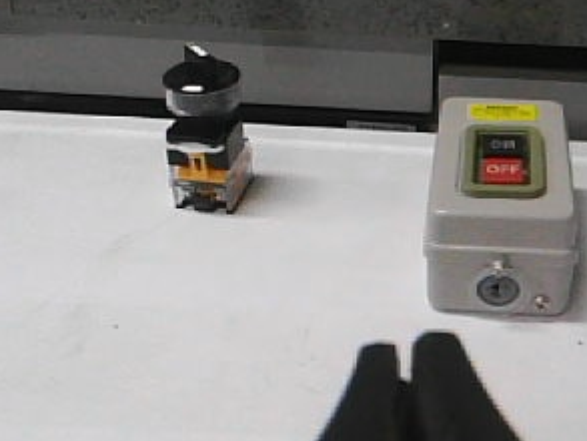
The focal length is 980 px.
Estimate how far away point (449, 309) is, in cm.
39.6
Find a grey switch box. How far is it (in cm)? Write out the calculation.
Location: (501, 199)
Endpoints: (429, 207), (573, 207)
Apparent size = 573 - 429 = 144 px
True size ≈ 5.5 cm
Distance = focal length * true size / apparent size = 980 * 5.5 / 144 = 37.4 cm
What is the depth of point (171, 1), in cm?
50.2
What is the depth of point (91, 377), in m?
0.365
